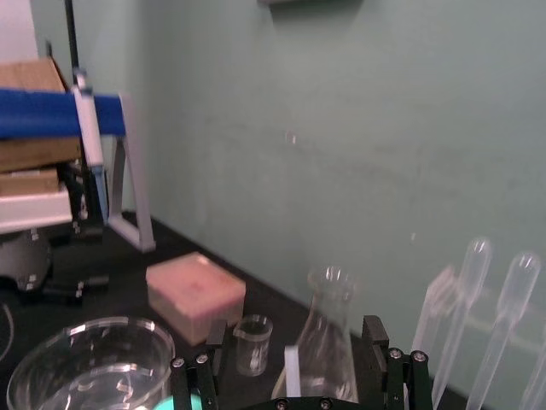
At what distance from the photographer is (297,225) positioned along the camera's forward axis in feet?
2.783

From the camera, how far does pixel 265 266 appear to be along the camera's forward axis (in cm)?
96.2

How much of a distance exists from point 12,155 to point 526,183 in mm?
1839

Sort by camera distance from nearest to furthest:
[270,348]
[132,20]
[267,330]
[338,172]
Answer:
[267,330] → [270,348] → [338,172] → [132,20]

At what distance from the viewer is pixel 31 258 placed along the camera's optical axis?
1.117 ft

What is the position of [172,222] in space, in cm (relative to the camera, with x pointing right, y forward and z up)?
(-39.9, 129.1, -4.6)

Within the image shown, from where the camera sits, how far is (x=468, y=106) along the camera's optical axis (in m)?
0.538

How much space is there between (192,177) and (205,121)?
0.668 ft

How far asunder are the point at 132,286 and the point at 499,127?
620 mm

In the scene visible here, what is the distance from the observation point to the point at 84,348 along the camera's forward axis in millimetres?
252

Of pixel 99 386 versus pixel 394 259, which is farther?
pixel 394 259

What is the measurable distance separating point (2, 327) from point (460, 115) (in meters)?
0.726

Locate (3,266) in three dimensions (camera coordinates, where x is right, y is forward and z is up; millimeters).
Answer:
(-266, 325, -54)

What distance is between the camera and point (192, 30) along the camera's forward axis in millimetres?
987

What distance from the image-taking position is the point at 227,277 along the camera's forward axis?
45.6 centimetres

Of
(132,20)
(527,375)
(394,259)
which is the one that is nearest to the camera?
(527,375)

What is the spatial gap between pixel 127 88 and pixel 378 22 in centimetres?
107.7

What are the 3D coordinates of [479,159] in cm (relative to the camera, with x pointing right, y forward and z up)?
(33.0, 54.1, 8.3)

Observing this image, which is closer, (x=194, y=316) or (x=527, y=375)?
(x=194, y=316)

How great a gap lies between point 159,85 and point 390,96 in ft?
2.796

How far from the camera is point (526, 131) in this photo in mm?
493

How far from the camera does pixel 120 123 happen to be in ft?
1.912

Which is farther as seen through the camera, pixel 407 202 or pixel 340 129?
pixel 340 129
